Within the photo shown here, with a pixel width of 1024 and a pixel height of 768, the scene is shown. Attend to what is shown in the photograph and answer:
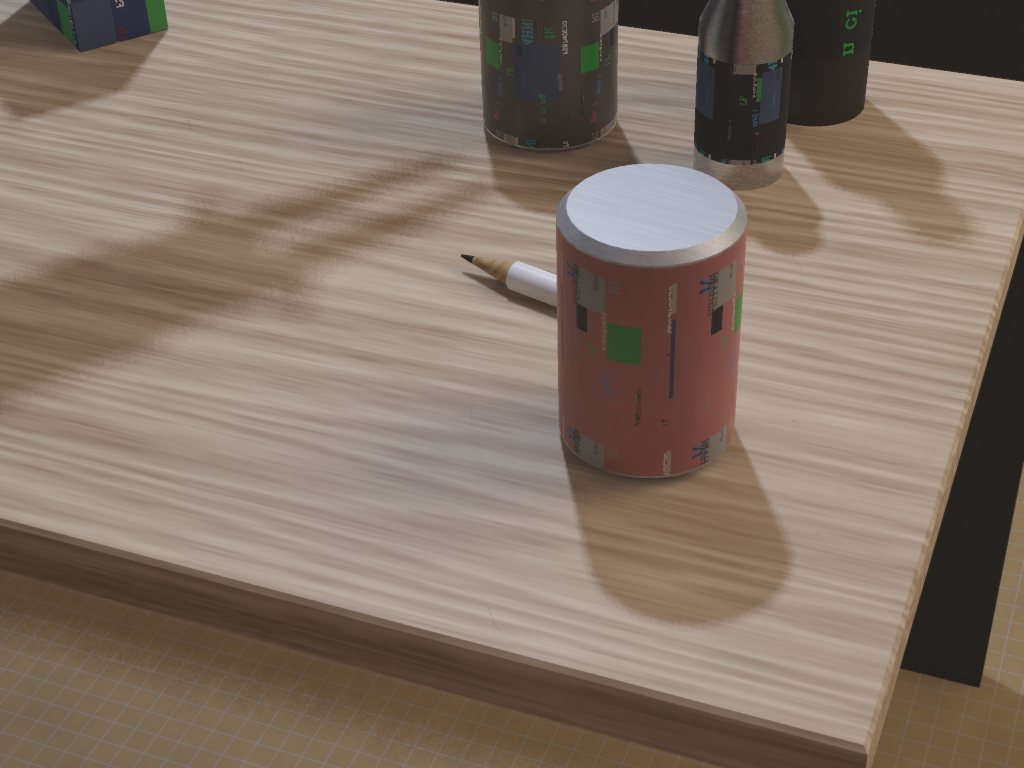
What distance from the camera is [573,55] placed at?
0.89 meters

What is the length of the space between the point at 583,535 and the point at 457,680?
0.256 ft

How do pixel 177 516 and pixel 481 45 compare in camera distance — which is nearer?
pixel 177 516

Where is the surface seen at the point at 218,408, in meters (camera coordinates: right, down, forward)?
(-0.128, 0.011, 0.747)

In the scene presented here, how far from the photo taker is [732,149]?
2.859 ft

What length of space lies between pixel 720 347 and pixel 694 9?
2.572ft

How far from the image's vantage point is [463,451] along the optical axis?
718mm

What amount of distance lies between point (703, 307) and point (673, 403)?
0.04 metres

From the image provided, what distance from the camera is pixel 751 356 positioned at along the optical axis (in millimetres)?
767

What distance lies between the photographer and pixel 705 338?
66.0 centimetres

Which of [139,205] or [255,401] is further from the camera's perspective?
[139,205]

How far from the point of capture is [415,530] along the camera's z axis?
0.68 metres

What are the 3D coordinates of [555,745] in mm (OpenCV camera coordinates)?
(42, 350, 1654)

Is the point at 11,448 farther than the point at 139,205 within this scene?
No

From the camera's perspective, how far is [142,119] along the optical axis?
967mm

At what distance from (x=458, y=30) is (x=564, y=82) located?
17.7 centimetres

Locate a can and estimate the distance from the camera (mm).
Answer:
[649,318], 648 mm

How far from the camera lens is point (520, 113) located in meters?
0.91
